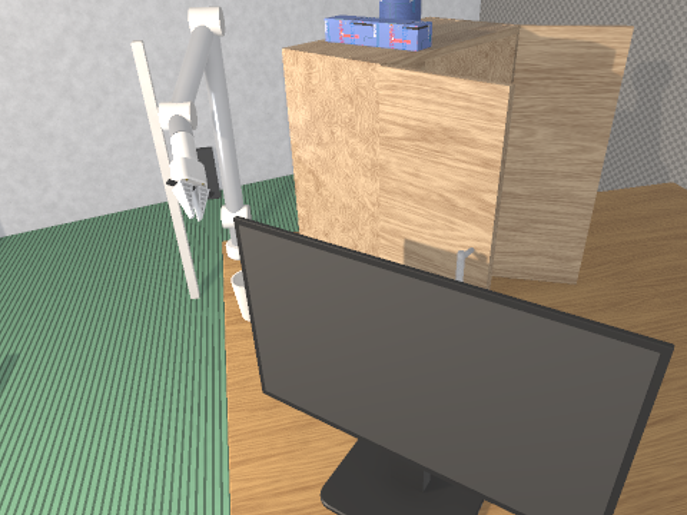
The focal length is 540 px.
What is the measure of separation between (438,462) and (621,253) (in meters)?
0.916

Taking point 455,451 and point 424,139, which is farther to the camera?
point 424,139

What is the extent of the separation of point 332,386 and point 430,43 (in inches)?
21.87

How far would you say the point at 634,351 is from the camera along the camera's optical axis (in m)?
0.496

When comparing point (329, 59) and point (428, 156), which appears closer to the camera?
point (428, 156)

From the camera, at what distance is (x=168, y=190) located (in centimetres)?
255.4

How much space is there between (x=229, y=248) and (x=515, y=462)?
95.5 centimetres

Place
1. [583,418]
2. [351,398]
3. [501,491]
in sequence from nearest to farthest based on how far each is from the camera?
[583,418] < [501,491] < [351,398]

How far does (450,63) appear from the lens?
44.70 inches

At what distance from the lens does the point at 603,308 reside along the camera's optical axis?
118.1 centimetres

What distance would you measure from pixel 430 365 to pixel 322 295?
0.540 feet

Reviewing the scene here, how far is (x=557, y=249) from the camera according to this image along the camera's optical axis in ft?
4.018

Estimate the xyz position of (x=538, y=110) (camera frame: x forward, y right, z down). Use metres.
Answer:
(1.078, 0.397, -0.298)

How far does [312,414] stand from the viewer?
2.796 ft

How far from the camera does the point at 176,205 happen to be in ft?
8.524

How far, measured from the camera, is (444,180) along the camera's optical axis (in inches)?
29.81

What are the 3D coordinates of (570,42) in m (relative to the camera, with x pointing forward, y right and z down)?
(1.001, 0.428, -0.407)

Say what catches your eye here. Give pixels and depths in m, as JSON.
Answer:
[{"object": "box", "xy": [379, 32], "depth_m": 0.853}, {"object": "monitor", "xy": [447, 394], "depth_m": 0.662}]
